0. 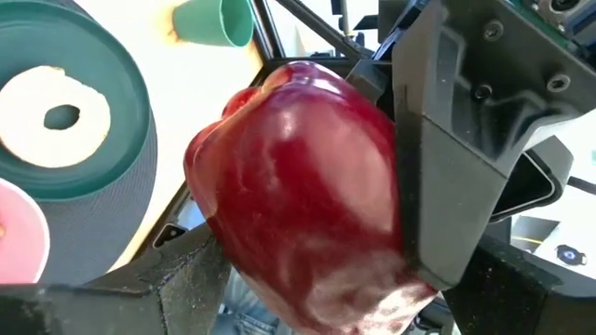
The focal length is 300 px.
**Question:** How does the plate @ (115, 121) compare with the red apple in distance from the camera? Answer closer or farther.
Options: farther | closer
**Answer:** farther

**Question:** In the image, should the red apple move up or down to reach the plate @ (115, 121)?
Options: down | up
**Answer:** up

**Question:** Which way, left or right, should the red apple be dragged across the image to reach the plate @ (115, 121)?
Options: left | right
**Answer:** left

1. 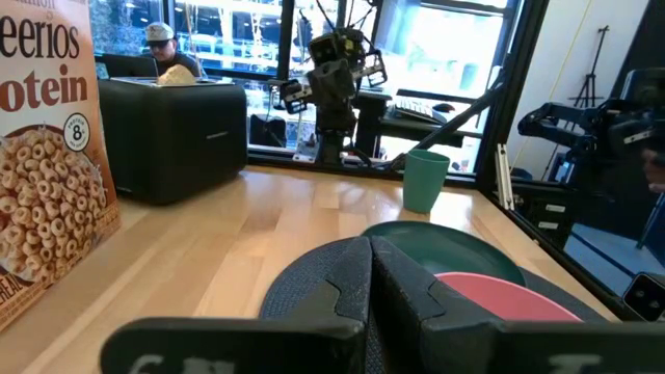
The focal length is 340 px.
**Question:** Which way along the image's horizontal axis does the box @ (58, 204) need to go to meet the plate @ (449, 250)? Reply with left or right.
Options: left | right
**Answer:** right

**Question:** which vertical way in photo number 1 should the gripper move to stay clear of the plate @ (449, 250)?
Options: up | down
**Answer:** up

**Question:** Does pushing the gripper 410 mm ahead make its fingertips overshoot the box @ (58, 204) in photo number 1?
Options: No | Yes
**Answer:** Yes

